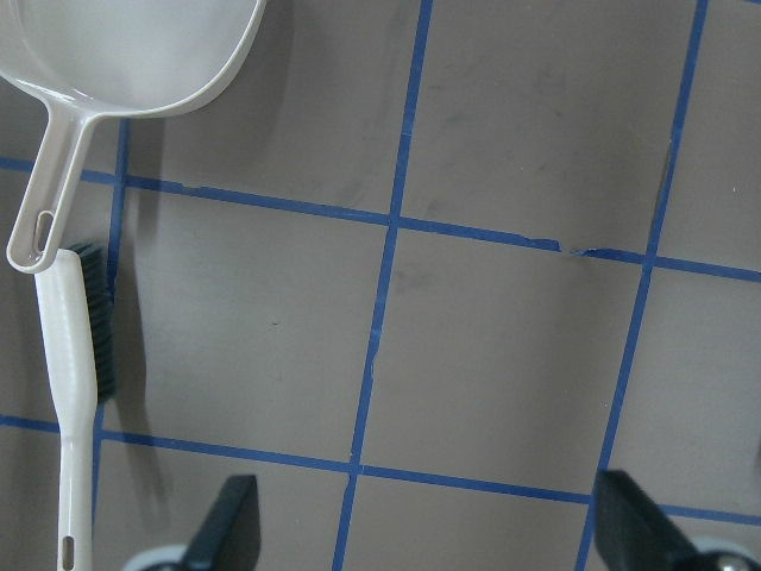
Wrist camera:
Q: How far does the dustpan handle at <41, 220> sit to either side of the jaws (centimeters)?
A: 26.5 cm to the left to line up with the dustpan handle at <41, 220>.
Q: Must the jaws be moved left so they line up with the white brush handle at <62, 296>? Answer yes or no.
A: Yes.
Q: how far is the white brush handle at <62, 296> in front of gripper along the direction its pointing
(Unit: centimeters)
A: That'd be 28.4 cm.
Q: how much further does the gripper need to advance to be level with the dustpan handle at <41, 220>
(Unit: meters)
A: About 0.253 m, forward only.
